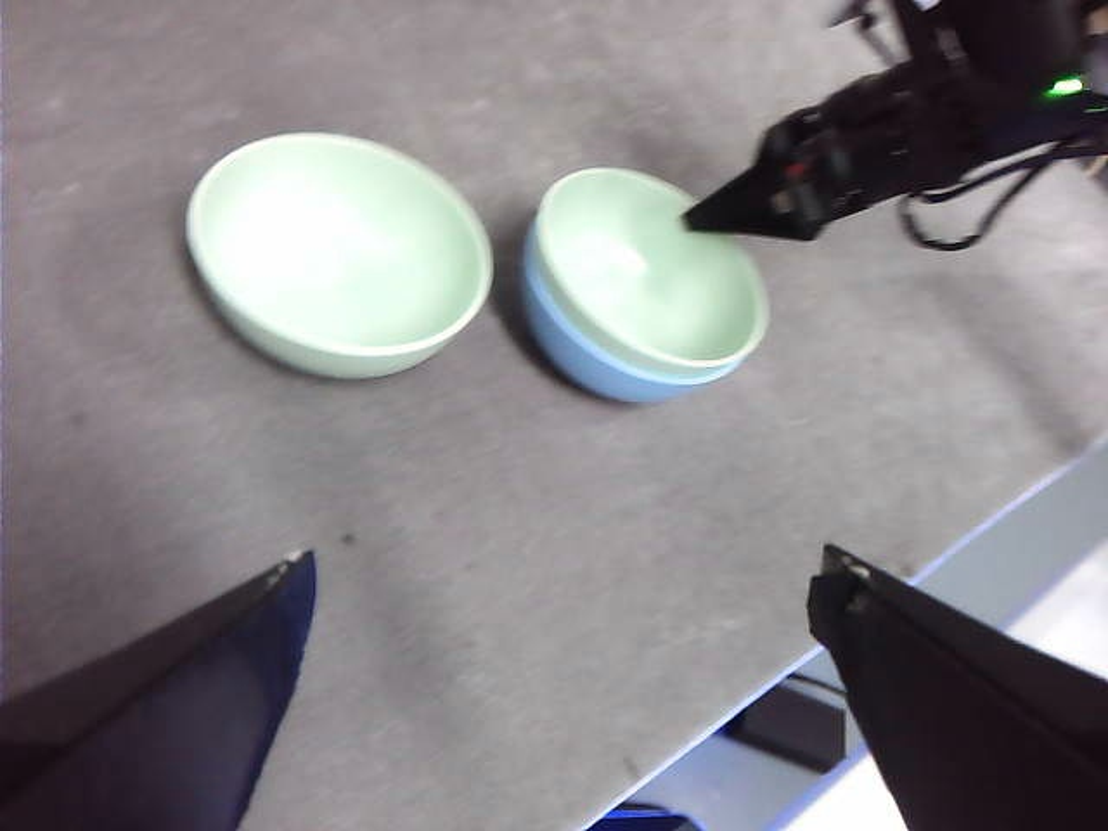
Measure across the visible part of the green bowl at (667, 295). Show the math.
Actual size ≈ 13.7 cm
Opposite edges: (555, 183), (733, 361)
Size in the image = √((733 − 555)² + (361 − 183)²) = 252 px
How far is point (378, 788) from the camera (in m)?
0.308
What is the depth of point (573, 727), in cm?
34.8
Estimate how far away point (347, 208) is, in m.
0.425
